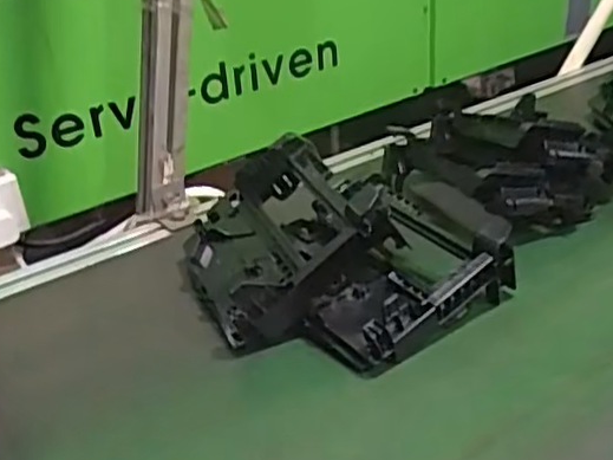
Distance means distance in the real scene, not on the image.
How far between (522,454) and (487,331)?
6.09 inches

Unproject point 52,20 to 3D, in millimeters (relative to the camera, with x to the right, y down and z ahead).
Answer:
(-352, -290, 1084)

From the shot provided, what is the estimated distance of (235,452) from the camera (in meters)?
0.572

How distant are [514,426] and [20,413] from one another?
1.333 feet

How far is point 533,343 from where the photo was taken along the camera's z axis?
2.072ft

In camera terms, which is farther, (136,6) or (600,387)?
(136,6)

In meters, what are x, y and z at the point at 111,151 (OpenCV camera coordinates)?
(-0.309, -0.124, 1.240)

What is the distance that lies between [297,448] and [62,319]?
0.309 m

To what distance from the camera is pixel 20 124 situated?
1.127 meters

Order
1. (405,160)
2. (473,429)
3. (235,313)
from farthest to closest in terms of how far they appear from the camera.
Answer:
(405,160) > (235,313) > (473,429)

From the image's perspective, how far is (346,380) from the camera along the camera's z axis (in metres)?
0.622

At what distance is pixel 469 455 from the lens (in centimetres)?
52.8

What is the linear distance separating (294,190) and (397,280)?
7.04 inches

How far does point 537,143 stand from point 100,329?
457mm

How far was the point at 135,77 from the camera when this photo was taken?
116.3 cm

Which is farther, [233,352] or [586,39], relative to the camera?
[586,39]

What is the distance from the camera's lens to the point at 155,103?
836 mm

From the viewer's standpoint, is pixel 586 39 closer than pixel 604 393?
No

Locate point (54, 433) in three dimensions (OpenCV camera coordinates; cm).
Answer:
(-20.1, 16.2, 62.2)

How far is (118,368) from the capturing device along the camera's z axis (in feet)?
2.244

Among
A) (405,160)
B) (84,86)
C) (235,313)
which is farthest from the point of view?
(84,86)

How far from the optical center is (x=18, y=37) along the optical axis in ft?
3.564

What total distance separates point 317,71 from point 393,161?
0.620 m
